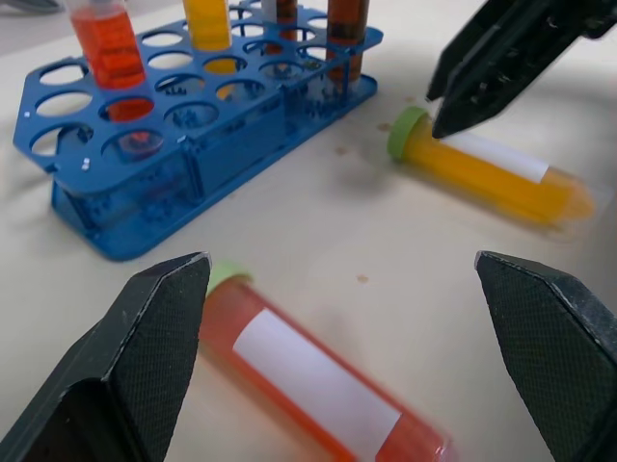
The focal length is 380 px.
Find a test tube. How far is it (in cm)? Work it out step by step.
Position in the image: (348, 414)
Endpoints: (289, 417), (338, 357)
Apparent size = √((338 - 289)² + (417 - 357)²) = 77 px
Real size ≈ 2.4 cm
Distance from the camera = focal length · real size / apparent size = 380 · 2.4 / 77 = 11.8 cm
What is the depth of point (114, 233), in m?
0.190
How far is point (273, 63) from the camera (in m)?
0.243
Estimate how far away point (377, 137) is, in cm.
26.1
